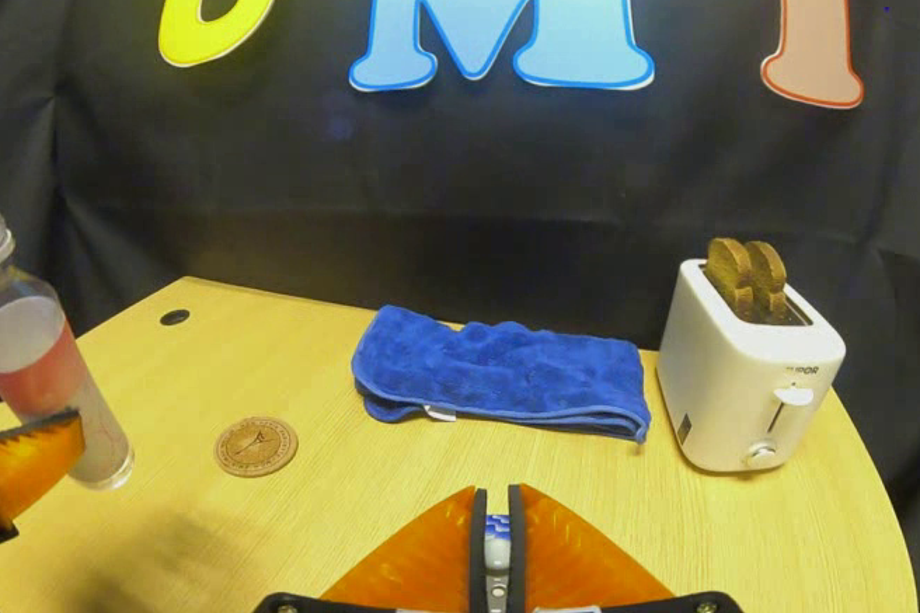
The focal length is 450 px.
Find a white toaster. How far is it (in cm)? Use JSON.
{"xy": [743, 369], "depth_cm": 31.5}
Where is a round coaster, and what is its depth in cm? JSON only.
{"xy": [257, 443], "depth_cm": 39.7}
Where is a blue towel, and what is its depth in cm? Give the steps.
Location: (506, 373)
Edges: (352, 361), (642, 382)
Apparent size = sqrt((642 - 352)**2 + (382 - 361)**2) = 291 px
Real size ~ 33.0 cm
Distance = focal length * real size / apparent size = 450 * 33.0 / 291 = 51.0 cm
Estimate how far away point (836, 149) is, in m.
0.41
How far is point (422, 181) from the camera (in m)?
0.54
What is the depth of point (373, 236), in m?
0.60
